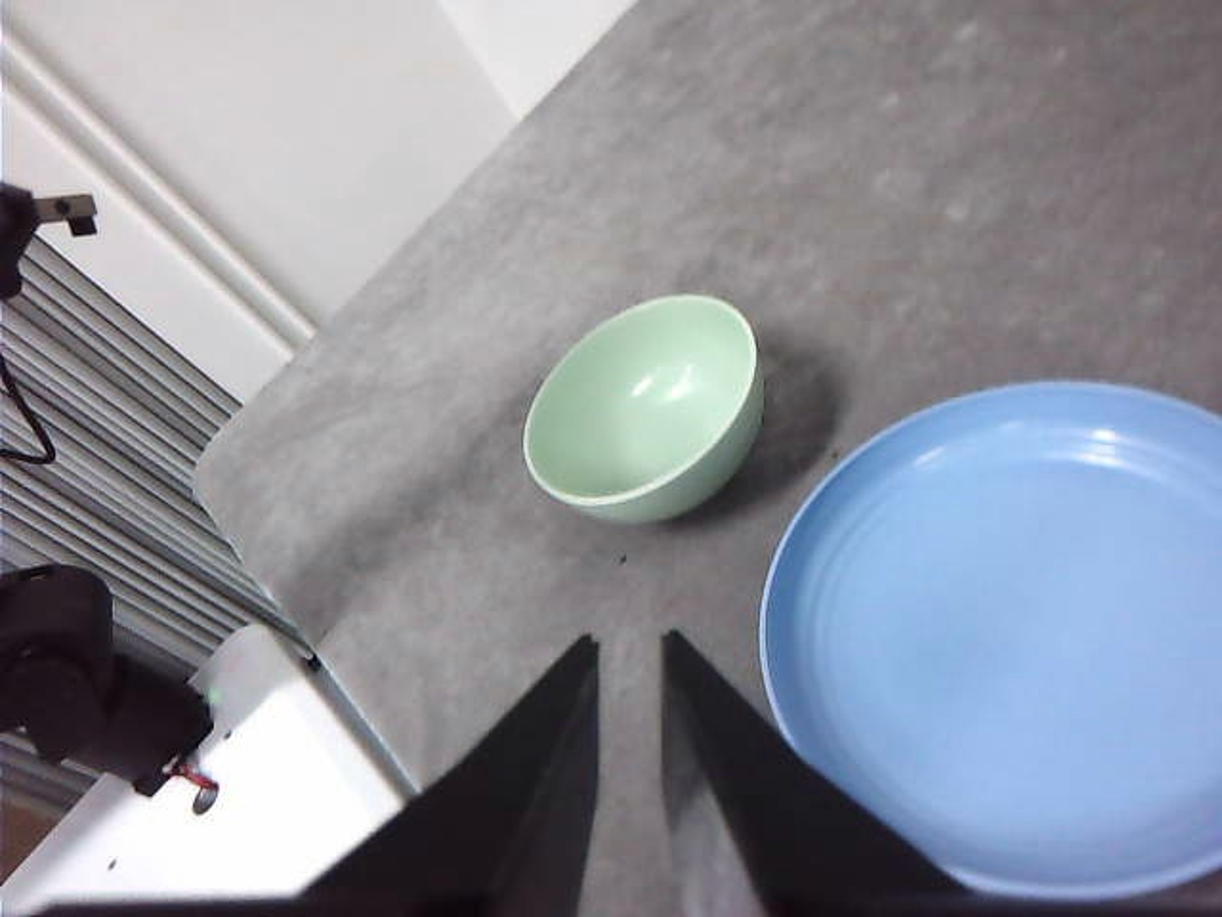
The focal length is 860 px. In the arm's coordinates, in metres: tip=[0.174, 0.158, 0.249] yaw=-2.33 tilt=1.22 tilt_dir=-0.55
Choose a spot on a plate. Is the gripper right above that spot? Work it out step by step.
Plate: at (1012, 631)
Going straight down, the gripper lands: below the image
Gap right in the image ≈ 0.041 m
Gap up in the image ≈ 0.121 m
Image right, in the arm's axes = (cos(yaw), sin(yaw)) = (cos(-2.33), sin(-2.33)) = (-0.688, -0.725)
Image up, in the arm's axes = (-sin(yaw), cos(yaw)) = (0.725, -0.688)
Move = gap right × image right + gap up × image up = 0.041 × (-0.688, -0.725) + 0.121 × (0.725, -0.688) = (0.060, -0.113) m
Target = tip + move = (0.174, 0.158) + (0.060, -0.113) = (0.234, 0.045) m
Distance to move = √(0.060² + (-0.113)²) = 0.128 m
Lined up (within 0.02 m)? 0.128 ≥ 0.02, so no
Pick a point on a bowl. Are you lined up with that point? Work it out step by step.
Bowl: at (648, 407)
Going straight down, the gripper lands: below the image
Gap right in the image ≈ -0.103 m
Gap up in the image ≈ 0.315 m
Image right, in the arm's axes = (cos(yaw), sin(yaw)) = (cos(-2.33), sin(-2.33)) = (-0.688, -0.725)
Image up, in the arm's axes = (-sin(yaw), cos(yaw)) = (0.725, -0.688)
Move = gap right × image right + gap up × image up = -0.103 × (-0.688, -0.725) + 0.315 × (0.725, -0.688) = (0.299, -0.142) m
Target = tip + move = (0.174, 0.158) + (0.299, -0.142) = (0.473, 0.016) m
Distance to move = √(0.299² + (-0.142)²) = 0.331 m
Lined up (within 0.02 m)? 0.331 ≥ 0.02, so no
